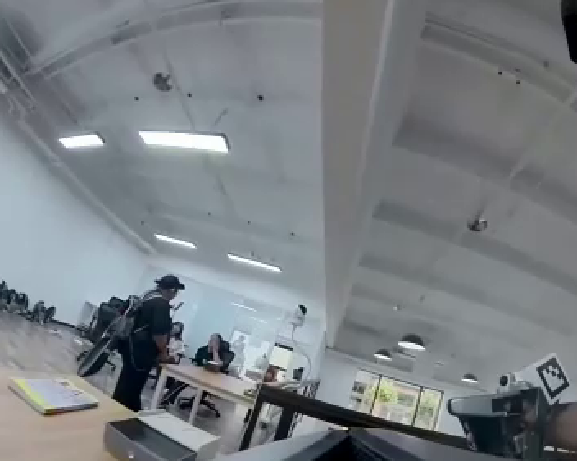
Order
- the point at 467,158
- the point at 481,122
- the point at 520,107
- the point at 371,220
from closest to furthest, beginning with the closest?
the point at 520,107
the point at 481,122
the point at 467,158
the point at 371,220

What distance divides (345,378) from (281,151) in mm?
4798

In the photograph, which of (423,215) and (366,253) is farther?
(366,253)

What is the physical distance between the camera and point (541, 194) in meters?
2.016

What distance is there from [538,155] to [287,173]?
322.7 cm

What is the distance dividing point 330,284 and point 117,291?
17.150 ft

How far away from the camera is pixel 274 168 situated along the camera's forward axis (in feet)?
12.934

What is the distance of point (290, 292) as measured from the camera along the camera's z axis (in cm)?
584.4

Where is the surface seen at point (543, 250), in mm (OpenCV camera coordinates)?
(3801, 14, 2597)

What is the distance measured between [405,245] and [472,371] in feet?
12.725

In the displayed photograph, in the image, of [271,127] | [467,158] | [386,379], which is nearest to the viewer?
[467,158]

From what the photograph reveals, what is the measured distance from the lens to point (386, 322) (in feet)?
17.758

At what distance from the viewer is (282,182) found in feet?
13.694

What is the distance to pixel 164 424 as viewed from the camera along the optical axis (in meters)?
0.603

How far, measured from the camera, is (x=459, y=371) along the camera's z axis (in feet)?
14.581

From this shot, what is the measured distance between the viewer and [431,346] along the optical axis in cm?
503.3

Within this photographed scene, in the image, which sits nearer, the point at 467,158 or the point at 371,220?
the point at 467,158

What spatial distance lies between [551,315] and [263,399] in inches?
253.14

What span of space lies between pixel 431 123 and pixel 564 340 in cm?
612.0

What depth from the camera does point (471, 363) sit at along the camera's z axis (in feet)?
14.402

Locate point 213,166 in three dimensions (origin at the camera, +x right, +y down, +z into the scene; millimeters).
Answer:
(-1281, -1118, 4442)

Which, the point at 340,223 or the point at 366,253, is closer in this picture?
the point at 340,223

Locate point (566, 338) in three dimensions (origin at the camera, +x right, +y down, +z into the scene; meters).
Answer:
(6.473, 2.068, 3.163)
